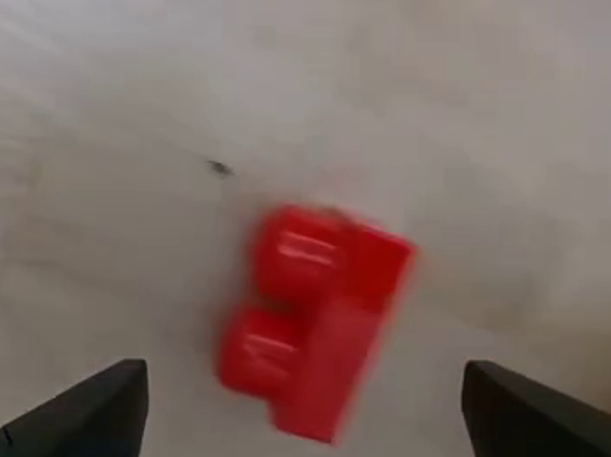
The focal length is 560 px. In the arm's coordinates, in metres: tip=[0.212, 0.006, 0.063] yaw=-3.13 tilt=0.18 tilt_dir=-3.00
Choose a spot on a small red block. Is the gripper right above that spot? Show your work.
Small red block: pixel (310, 321)
Going straight down, the gripper lands at: (254, 279)
Offset right in the image ≈ 0.014 m
Offset up in the image ≈ -0.010 m
Image right, in the arm's axes = (cos(yaw), sin(yaw)) = (cos(-3.13), sin(-3.13)) = (-1.000, -0.012)
Image up, in the arm's axes = (-sin(yaw), cos(yaw)) = (0.012, -1.000)
Move = offset right * image right + offset up * image up = 0.014 * (-1.000, -0.012) + (-0.010) * (0.012, -1.000) = (-0.014, 0.010) m
Target = tip + move = (0.212, 0.006) + (-0.014, 0.010) = (0.198, 0.016) m
Distance to move = sqrt((-0.014)^2 + 0.010^2) = 0.017 m
Lined up (within 0.02 m)? 0.017 < 0.02, so yes
